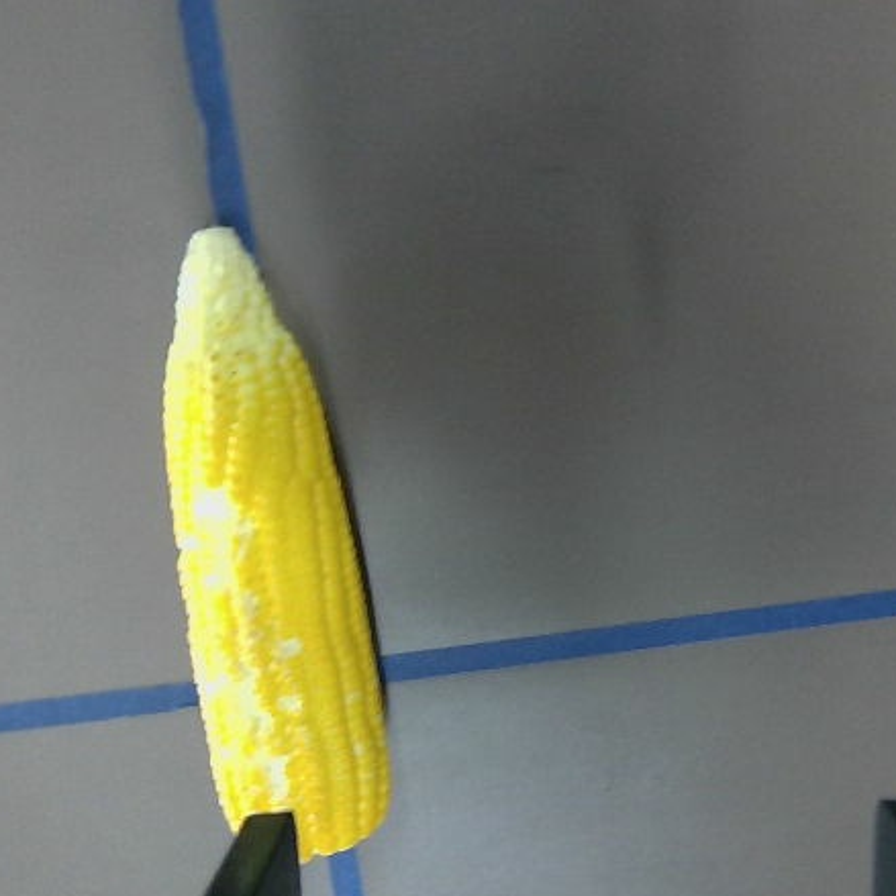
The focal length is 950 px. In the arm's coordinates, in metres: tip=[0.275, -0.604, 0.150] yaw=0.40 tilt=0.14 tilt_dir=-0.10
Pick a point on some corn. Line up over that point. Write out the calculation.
Corn: pixel (280, 637)
Where the gripper would land: (487, 580)
Error right in the image: about -0.062 m
Error up in the image: about 0.000 m
Image right, in the arm's axes = (cos(yaw), sin(yaw)) = (cos(0.40), sin(0.40)) = (0.921, 0.389)
Image up, in the arm's axes = (-sin(yaw), cos(yaw)) = (-0.389, 0.921)
Move = error right * image right + error up * image up = -0.062 * (0.921, 0.389) + 0.000 * (-0.389, 0.921) = (-0.057, -0.024) m
New position = tip + move = (0.275, -0.604) + (-0.057, -0.024) = (0.218, -0.628) m
Distance to move = sqrt((-0.057)^2 + (-0.024)^2) = 0.062 m
Already lined up (within 0.02 m)? 0.062 >= 0.02, so no
